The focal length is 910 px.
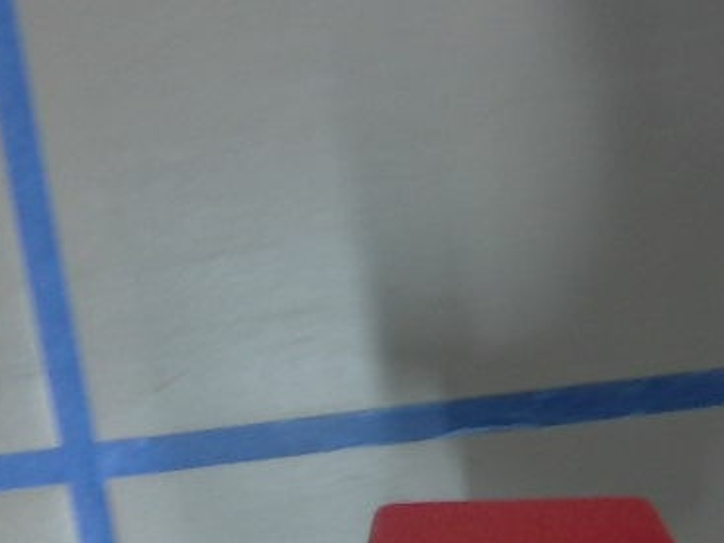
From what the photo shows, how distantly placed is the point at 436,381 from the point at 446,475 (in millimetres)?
25

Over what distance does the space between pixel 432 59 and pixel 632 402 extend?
0.325ft

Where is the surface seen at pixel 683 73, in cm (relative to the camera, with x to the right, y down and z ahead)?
(7.8, -4.8, 21.9)

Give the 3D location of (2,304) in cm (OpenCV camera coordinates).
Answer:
(-9.1, 0.9, 24.0)

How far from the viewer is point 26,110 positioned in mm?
236

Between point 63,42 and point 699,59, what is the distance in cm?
15.5

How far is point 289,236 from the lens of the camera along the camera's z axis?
23.2 centimetres

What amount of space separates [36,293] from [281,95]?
80 millimetres

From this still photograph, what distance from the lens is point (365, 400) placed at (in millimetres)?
232

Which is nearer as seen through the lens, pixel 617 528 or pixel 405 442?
pixel 617 528

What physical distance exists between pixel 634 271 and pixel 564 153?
0.112 ft

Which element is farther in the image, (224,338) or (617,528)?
(224,338)

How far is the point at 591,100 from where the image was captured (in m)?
0.222

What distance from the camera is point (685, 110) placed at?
0.720ft

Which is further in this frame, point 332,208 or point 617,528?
point 332,208

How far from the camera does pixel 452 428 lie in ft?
0.755

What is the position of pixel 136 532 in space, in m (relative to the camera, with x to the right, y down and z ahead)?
(-0.059, 0.068, 0.240)

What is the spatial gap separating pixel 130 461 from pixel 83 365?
0.090 ft

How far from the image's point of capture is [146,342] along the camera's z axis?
0.237 metres

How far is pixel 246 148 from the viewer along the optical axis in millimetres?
231

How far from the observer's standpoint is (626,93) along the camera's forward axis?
8.69 inches
